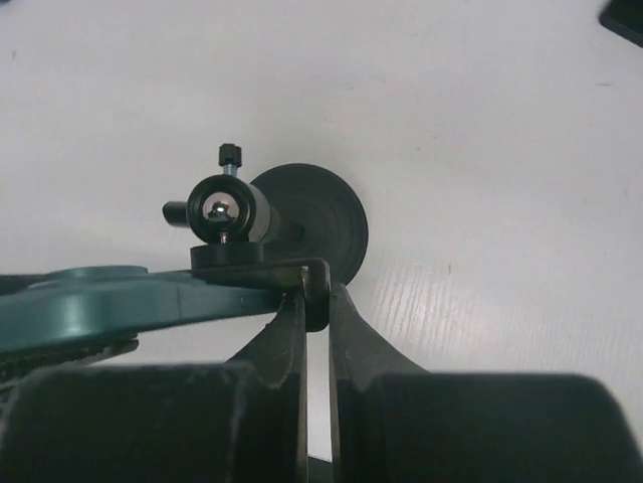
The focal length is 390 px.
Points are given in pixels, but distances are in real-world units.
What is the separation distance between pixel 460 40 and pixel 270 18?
16.9cm

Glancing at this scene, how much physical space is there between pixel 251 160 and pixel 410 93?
0.484ft

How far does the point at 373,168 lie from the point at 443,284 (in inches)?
4.36

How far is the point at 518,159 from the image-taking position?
0.320 meters

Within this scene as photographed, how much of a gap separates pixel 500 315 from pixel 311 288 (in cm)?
22.4

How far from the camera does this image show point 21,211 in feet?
1.145

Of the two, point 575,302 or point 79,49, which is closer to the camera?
point 575,302

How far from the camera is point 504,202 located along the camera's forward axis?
0.316m

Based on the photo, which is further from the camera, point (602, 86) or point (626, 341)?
point (602, 86)

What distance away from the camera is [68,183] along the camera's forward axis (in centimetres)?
34.8

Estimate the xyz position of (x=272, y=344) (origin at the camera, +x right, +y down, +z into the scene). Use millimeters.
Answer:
(-11, 22, 90)

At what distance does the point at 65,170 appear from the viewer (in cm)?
35.0

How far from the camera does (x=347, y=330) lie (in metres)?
0.098

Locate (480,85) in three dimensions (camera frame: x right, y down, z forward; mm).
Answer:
(134, -137, 330)

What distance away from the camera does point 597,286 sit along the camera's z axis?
303mm

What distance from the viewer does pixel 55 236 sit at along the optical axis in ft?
1.126

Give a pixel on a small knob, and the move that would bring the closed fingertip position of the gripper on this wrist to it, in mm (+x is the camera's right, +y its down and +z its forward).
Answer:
[230, 155], offset (-38, -56, 16)

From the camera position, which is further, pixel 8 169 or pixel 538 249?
pixel 8 169
